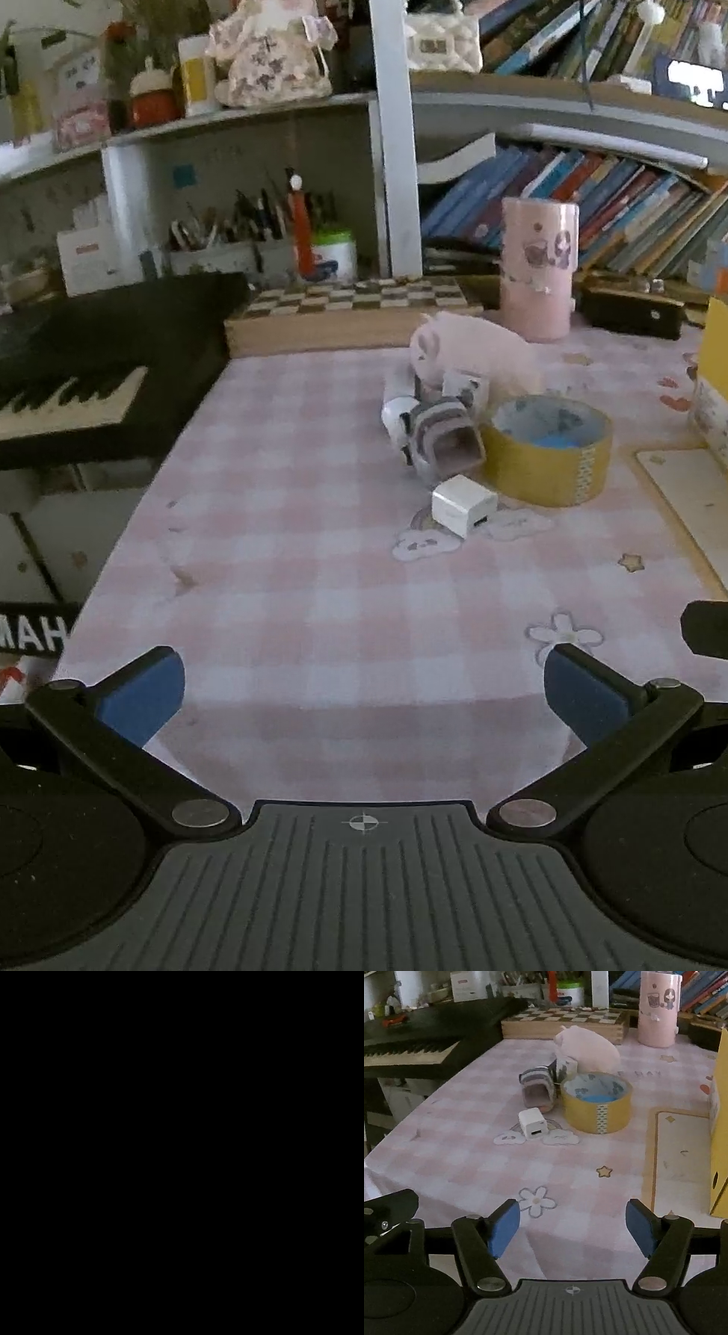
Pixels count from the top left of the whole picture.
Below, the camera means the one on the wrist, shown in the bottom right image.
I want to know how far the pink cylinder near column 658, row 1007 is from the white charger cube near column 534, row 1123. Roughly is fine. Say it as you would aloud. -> Thirty-seven centimetres
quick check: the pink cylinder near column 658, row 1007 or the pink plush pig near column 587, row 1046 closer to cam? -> The pink plush pig
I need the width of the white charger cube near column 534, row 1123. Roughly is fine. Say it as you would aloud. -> Three centimetres
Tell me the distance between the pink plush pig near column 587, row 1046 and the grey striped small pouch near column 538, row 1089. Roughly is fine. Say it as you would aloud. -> Eleven centimetres
